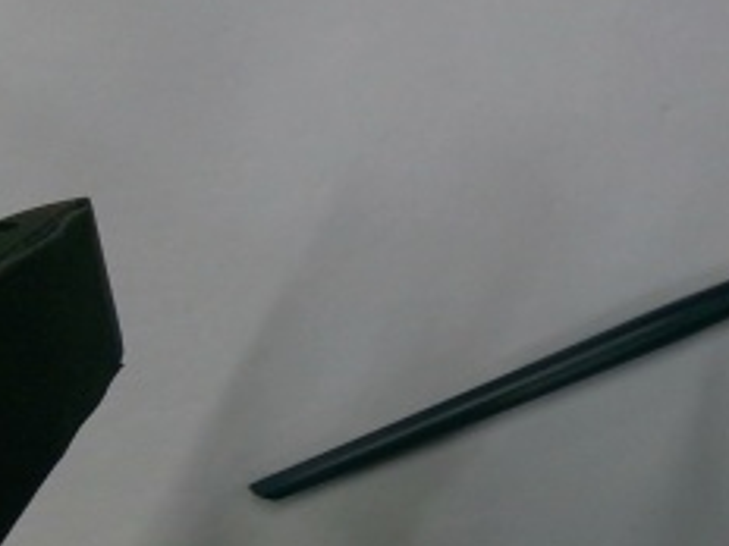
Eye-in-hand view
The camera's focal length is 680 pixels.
Prompt: In this picture, how far from the camera is the surface at (642, 23), in inches? Digits only.
Response: 6.1

Prompt: How far is the surface at (457, 133) from where the picture was taken, in inches? Digits only.
Response: 6.0

Prompt: Tell me how far into the scene the surface at (146, 428) sits, measured from the camera. [inches] Digits only.
Response: 5.6

Prompt: What's the depth to the surface at (146, 180), in inches? Digits only.
Response: 6.0

Prompt: depth of the surface at (529, 516)
[inches] Digits only.
Response: 5.3

